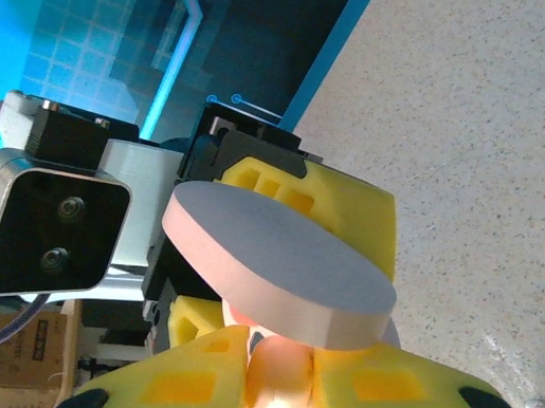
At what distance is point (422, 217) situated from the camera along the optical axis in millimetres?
440

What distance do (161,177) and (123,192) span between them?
0.110 feet

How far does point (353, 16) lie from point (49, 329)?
1895 millimetres

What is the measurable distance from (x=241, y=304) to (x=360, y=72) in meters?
0.57

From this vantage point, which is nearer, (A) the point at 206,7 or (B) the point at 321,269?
(B) the point at 321,269

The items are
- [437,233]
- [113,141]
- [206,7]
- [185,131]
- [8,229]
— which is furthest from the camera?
[185,131]

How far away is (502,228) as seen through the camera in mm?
365

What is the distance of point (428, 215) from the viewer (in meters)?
0.43

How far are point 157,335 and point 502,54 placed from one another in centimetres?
41.7

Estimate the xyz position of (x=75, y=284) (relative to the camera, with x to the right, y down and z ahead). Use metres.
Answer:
(-0.067, 0.028, 0.142)

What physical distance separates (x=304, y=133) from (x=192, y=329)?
559 mm

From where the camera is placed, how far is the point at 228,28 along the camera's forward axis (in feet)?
2.14

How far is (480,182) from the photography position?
391 millimetres

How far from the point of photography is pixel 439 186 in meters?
0.43

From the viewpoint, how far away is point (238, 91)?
2.359 ft

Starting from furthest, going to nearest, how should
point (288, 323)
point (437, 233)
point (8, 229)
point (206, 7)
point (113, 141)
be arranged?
1. point (206, 7)
2. point (437, 233)
3. point (113, 141)
4. point (8, 229)
5. point (288, 323)

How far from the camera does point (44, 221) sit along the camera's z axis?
0.13m

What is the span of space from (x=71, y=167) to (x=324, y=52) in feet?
2.05

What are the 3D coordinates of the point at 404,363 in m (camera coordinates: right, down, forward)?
(0.022, 0.027, 0.071)

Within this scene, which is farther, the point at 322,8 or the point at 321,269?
the point at 322,8

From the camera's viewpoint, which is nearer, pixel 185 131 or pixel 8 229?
pixel 8 229

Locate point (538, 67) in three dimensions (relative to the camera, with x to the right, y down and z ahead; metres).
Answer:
(0.242, -0.125, 0.369)

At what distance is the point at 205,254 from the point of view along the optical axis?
8.0cm
